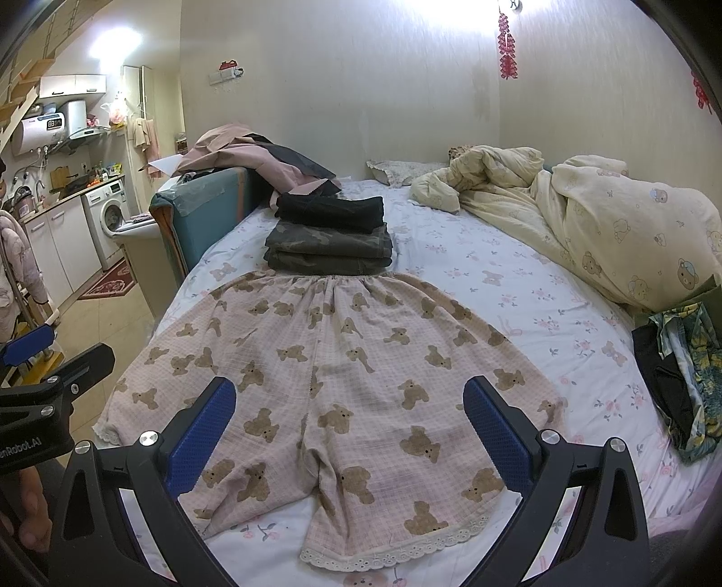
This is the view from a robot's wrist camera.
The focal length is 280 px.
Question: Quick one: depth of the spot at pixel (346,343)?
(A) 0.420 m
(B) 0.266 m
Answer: A

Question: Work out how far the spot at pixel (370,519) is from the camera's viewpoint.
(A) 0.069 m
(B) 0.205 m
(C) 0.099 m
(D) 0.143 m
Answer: B

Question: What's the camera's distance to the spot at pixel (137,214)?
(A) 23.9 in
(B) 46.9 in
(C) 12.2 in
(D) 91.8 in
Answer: D

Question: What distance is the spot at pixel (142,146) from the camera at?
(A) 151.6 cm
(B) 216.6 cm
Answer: B

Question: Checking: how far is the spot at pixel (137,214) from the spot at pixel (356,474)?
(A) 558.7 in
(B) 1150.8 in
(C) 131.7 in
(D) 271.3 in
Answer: C

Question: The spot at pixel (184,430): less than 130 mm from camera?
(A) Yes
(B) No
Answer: A

